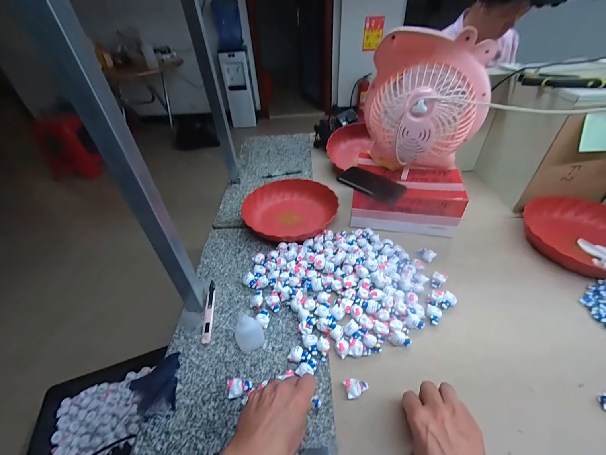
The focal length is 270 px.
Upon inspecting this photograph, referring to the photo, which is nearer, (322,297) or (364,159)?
(322,297)

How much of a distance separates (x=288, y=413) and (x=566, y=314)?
0.52 metres

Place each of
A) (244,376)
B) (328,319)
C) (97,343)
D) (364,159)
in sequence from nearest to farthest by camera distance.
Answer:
1. (244,376)
2. (328,319)
3. (364,159)
4. (97,343)

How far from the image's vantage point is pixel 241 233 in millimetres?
696

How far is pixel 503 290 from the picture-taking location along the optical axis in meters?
0.54

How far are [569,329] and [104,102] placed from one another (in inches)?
29.53

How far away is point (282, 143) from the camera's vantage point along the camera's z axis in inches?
42.78

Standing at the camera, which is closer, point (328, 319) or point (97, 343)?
point (328, 319)

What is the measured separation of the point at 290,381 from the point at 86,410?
669 mm

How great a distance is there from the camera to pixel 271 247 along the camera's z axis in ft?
2.12

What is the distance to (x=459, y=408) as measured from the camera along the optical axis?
0.32m

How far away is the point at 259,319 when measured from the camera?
484mm

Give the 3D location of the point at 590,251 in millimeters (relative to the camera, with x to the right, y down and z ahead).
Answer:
(609, 51, 574)

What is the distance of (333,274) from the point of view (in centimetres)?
56.1

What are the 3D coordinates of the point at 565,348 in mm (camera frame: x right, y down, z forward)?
(422, 195, 435)

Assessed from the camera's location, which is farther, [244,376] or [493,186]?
[493,186]

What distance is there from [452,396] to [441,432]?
0.179 ft

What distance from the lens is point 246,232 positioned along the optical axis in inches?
27.40

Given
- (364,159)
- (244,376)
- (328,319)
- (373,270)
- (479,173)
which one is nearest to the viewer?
(244,376)

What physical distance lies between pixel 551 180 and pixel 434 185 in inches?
11.12

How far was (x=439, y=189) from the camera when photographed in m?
0.59

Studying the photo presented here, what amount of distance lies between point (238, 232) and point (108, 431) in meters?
0.58

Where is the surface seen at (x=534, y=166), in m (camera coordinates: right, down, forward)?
(0.539, -0.141, 0.629)
